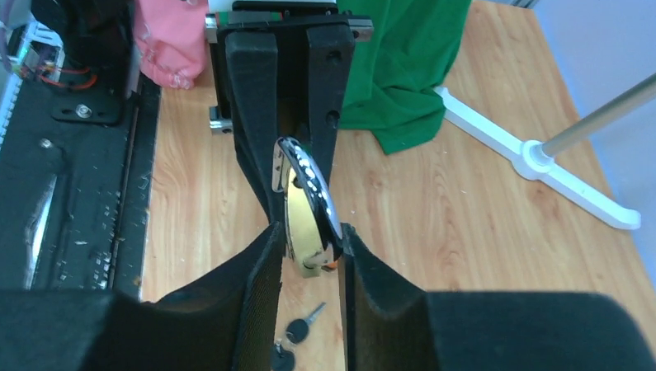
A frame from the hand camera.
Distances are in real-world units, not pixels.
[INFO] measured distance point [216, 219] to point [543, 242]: 45.2 cm
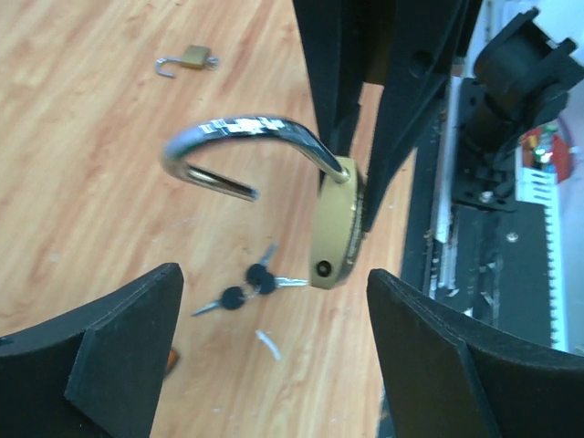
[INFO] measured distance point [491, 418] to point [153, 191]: 42.9 cm
